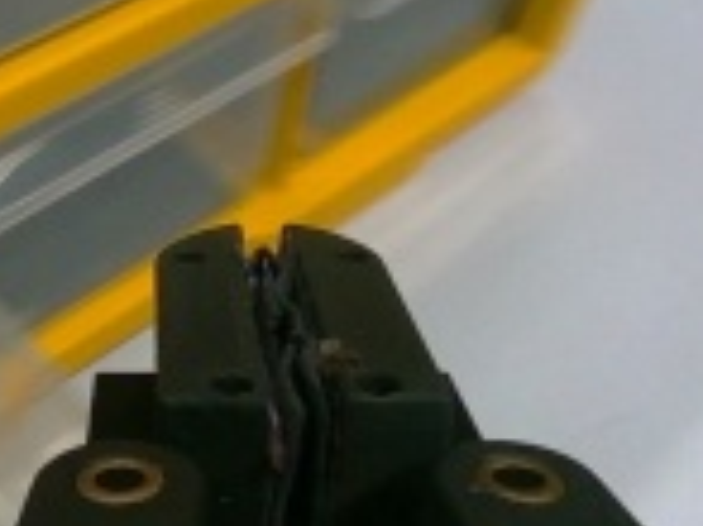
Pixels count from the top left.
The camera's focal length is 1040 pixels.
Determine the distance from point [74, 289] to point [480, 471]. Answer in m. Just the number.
0.209

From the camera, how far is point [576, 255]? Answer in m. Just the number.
0.360

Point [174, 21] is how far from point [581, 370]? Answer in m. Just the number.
0.174

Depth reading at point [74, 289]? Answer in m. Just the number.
0.270

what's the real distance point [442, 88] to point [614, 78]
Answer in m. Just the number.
0.090

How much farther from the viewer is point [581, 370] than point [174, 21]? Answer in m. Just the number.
0.108

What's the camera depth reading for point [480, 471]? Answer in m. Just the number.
0.079

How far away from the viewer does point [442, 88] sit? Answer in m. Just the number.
0.363

